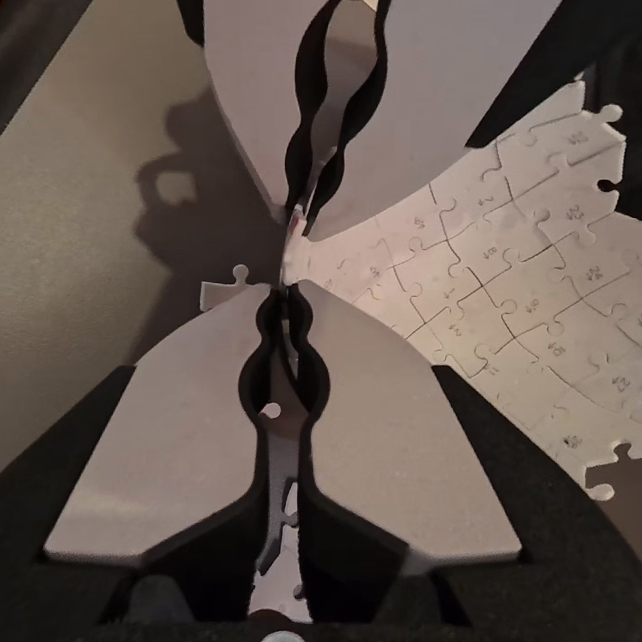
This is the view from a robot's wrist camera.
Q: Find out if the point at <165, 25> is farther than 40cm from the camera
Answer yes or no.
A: No
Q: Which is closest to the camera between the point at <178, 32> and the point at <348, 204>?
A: The point at <348, 204>
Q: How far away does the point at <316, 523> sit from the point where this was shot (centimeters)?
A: 7.0cm
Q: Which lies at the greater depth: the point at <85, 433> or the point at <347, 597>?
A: The point at <347, 597>
